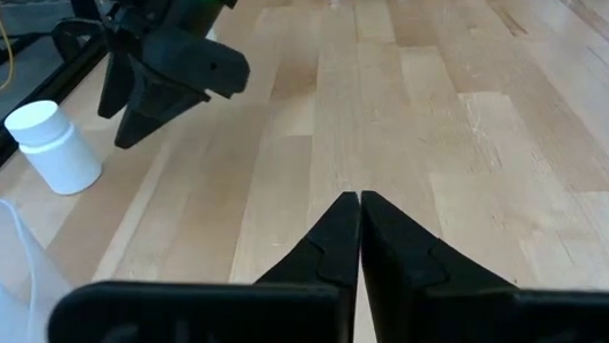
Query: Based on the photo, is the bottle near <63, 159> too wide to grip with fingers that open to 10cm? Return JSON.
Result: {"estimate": false}
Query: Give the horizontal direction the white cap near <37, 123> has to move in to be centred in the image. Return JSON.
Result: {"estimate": "right"}
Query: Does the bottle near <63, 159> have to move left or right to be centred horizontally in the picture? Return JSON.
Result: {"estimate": "right"}
